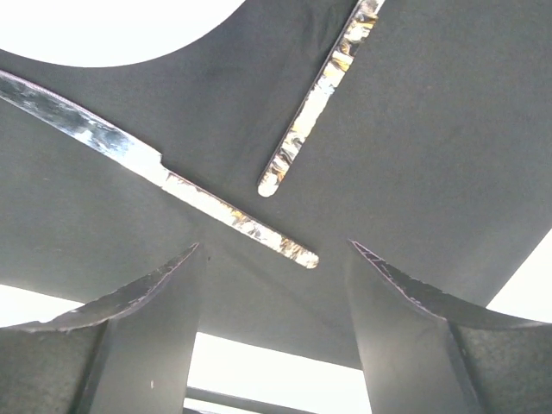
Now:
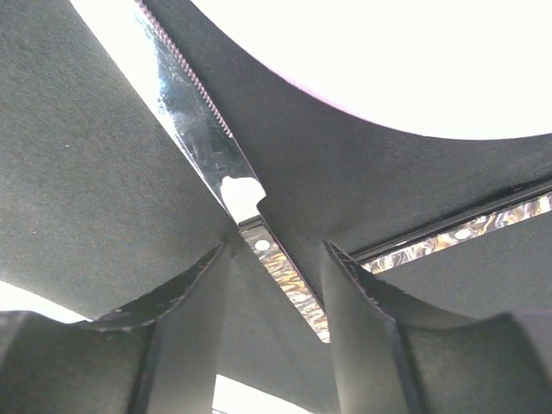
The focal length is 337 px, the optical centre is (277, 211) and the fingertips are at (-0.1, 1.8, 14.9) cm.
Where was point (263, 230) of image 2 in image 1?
[174, 179]
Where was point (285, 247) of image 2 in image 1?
[204, 186]
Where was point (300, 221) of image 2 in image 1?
[196, 157]
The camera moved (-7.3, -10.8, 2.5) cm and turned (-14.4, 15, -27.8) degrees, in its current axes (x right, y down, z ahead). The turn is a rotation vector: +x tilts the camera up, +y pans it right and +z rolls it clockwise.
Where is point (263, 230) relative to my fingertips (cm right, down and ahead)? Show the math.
In image 1: (174, 179)
Lens distortion: small
Corrected for the turn = (174, 179) rotated by (14.4, -15, 27.8) degrees = (113, 4)
Disparity in y = 4 - 230 = -226 px
Pixels from centre = 4 - 211 = -207 px
Depth = (focal length * move down - pixels from centre * move ahead) / disparity = (337 * (-10.8) - (-207) * 2.5) / (-226) = (-3639.6 - (-517.5)) / (-226) = -3122.1 / (-226) = 13.8 cm
Right of the camera = (x - centre x) * depth / focal length = (263 - 277) * 13.8 / 337 = -0.6 cm
Down from the camera = (y - centre y) * depth / focal length = (230 - 211) * 13.8 / 337 = 0.8 cm
Offset = (right, down, depth) - fingertips = (-0.6, 0.8, 13.8) - (-0.1, 1.8, 14.9) = (-0.5, -1.0, -1.1) cm
If I closed now, would that point be between the fingertips? maybe
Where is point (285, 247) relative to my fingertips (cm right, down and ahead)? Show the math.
In image 1: (204, 186)
Lens distortion: small
Corrected for the turn = (204, 186) rotated by (14.4, -15, 27.8) degrees = (145, 33)
Disparity in y = 33 - 247 = -214 px
Pixels from centre = 33 - 211 = -178 px
Depth = (focal length * move down - pixels from centre * move ahead) / disparity = (337 * (-10.8) - (-178) * 2.5) / (-214) = (-3639.6 - (-445)) / (-214) = -3194.6 / (-214) = 14.9 cm
Right of the camera = (x - centre x) * depth / focal length = (285 - 277) * 14.9 / 337 = 0.4 cm
Down from the camera = (y - centre y) * depth / focal length = (247 - 211) * 14.9 / 337 = 1.6 cm
Offset = (right, down, depth) - fingertips = (0.4, 1.6, 14.9) - (-0.1, 1.8, 14.9) = (0.5, -0.2, 0.0) cm
If I closed now, would that point be between the fingertips? yes
